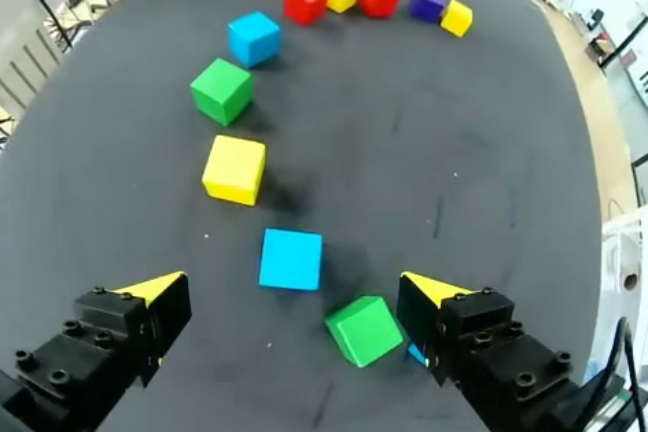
- An arm moving in from the image's right side grabs the first object it reaches horizontally. Which is it, the green cube located at (x=364, y=328) or the yellow cube located at (x=235, y=163)?
- the green cube
- To approach the yellow cube located at (x=235, y=163) from the side facing the green cube located at (x=364, y=328), do I come in from the right or left, in the camera view?
- right
- With a gradient filter shading the lower part of the frame, which of the yellow cube located at (x=235, y=163) or the green cube located at (x=364, y=328) receives heavier shading?
- the green cube
